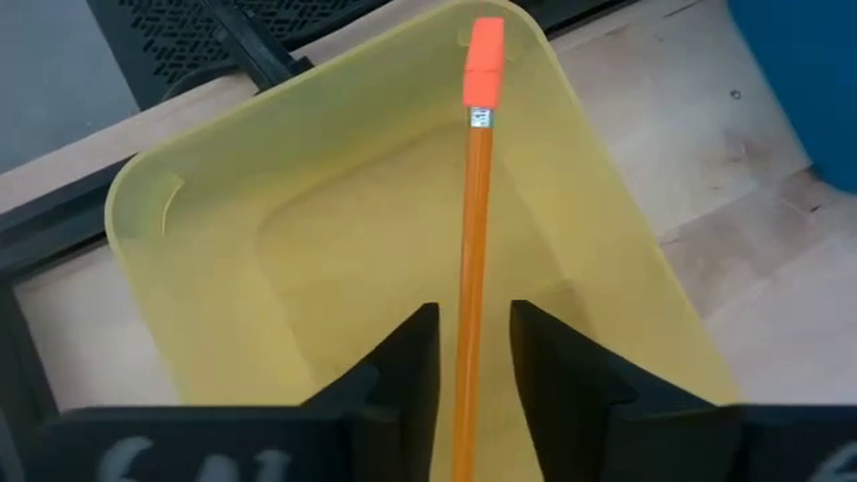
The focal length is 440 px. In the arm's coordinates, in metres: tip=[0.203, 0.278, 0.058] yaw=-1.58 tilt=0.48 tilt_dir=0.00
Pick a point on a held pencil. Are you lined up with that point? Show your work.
Held pencil: pixel (472, 255)
Going straight down, the gripper lands at: (469, 319)
Gap right in the image ~ 0.001 m
Gap up in the image ~ 0.018 m
Image right, in the arm's axes = (cos(yaw), sin(yaw)) = (cos(-1.58), sin(-1.58)) = (-0.009, -1.000)
Image up, in the arm's axes = (-sin(yaw), cos(yaw)) = (1.000, -0.009)
Move = gap right * image right + gap up * image up = 0.001 * (-0.009, -1.000) + 0.018 * (1.000, -0.009) = (0.018, -0.001) m
New position = tip + move = (0.203, 0.278) + (0.018, -0.001) = (0.221, 0.277) m
Length of the move = sqrt(0.018**2 + (-0.001)**2) = 0.018 m
Lined up (within 0.02 m)? 0.018 < 0.02, so yes
